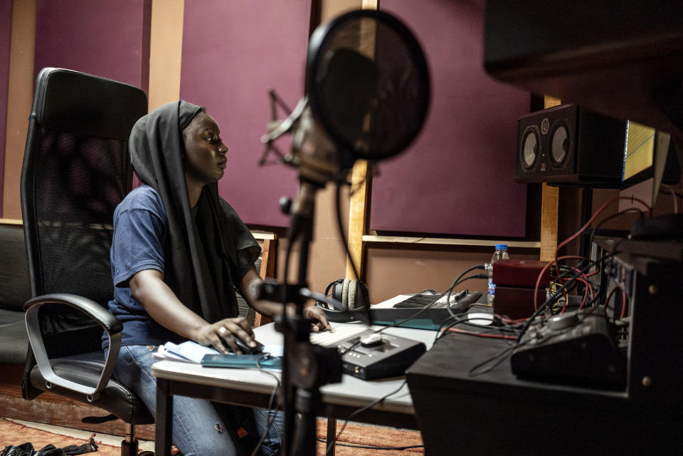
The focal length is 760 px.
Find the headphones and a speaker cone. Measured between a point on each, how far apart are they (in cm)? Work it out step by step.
Headphones: pixel (347, 300), depth ≈ 235.8 cm
Speaker cone: pixel (559, 143), depth ≈ 253.1 cm
Difference across the image ≈ 86.7 cm
Depth difference = 253.1 − 235.8 = 17.3 cm
Distance = √(difference across the image² + depth difference²) = √(86.7² + 17.3²) = 88.4 cm
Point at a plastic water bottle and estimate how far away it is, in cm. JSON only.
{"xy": [494, 258], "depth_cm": 281.0}
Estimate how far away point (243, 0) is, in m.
3.425
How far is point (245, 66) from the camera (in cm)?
342.2
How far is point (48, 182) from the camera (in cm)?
226.5
